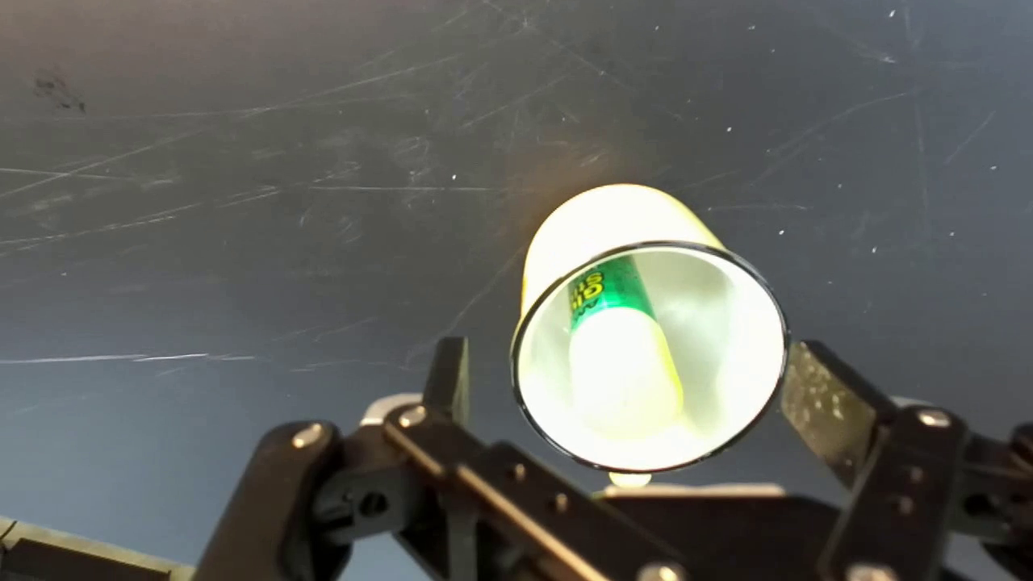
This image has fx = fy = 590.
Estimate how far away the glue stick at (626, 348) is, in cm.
19.1
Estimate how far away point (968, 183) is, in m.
0.262
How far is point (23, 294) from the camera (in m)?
0.293
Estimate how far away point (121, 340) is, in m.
0.304
